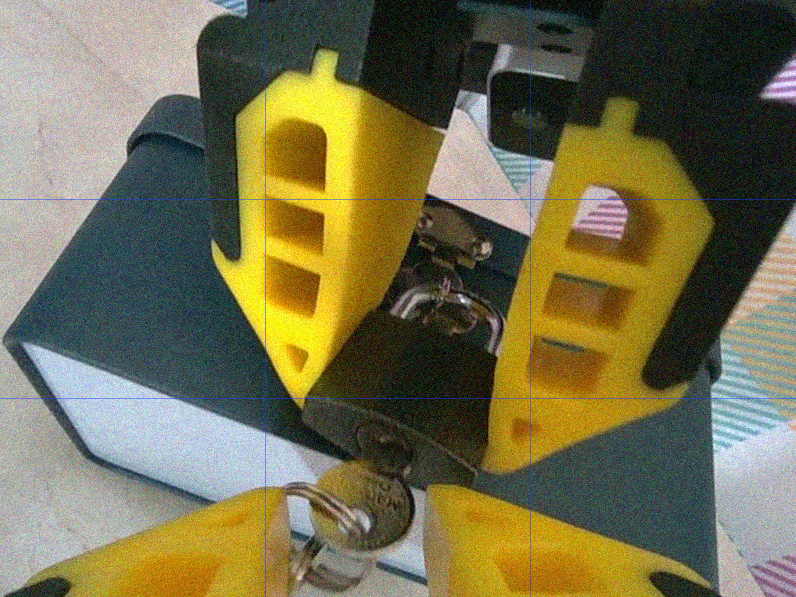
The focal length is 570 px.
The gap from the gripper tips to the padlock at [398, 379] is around 2.4 cm.
